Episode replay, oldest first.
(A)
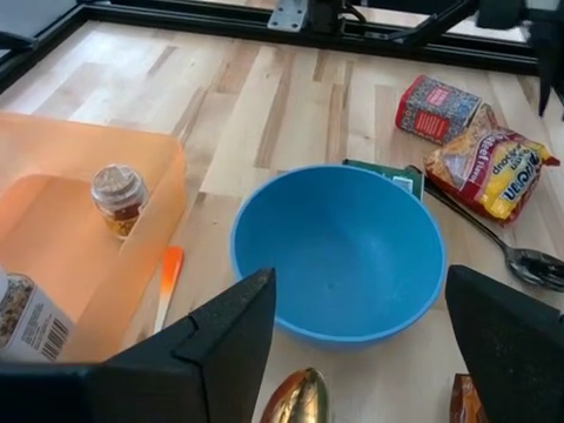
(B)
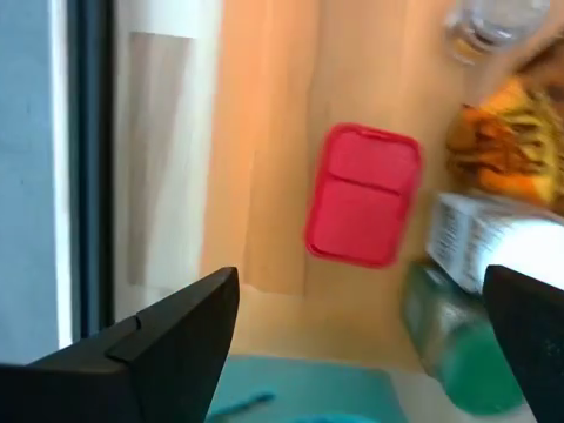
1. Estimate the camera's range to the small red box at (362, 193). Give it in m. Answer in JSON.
{"answer_m": 0.177}
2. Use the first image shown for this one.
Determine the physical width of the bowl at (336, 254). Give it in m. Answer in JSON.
{"answer_m": 0.146}
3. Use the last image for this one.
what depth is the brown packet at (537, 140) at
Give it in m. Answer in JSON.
{"answer_m": 0.184}
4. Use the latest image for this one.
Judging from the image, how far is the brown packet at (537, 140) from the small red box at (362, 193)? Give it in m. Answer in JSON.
{"answer_m": 0.090}
